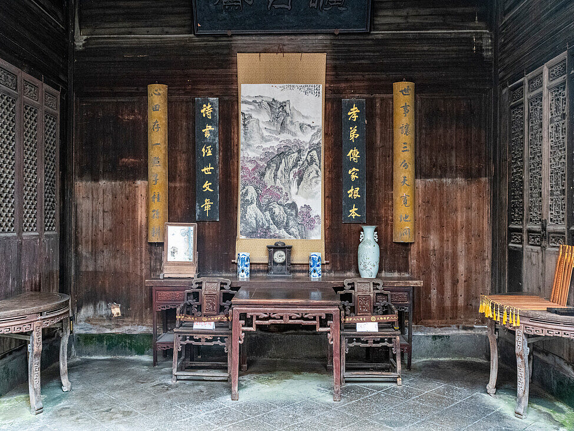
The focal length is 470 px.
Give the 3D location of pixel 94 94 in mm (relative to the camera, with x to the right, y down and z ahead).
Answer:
(-2072, -1305, 5003)

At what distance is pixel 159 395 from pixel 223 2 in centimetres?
382

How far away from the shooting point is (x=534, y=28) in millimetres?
4132

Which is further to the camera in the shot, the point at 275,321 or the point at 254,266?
the point at 254,266

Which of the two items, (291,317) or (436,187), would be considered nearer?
(291,317)

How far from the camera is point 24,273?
13.3ft

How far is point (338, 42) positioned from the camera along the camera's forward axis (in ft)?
16.3

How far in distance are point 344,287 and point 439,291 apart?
4.05ft

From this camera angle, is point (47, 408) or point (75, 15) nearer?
point (47, 408)

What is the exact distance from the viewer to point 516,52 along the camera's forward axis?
445 cm

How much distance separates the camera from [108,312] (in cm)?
495

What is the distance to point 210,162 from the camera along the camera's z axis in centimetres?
490

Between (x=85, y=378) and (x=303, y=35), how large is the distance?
157 inches

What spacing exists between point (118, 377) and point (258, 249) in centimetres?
178

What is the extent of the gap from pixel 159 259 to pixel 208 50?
2.29 metres

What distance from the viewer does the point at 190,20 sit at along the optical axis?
4.98m

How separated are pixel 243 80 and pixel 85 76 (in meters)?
1.72

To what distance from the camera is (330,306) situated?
12.0ft

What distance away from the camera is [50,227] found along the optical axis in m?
4.53

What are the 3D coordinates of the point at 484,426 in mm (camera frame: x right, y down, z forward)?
(1348, 1436, 3190)

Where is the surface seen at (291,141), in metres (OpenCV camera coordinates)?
(0.05, -0.78, 4.91)
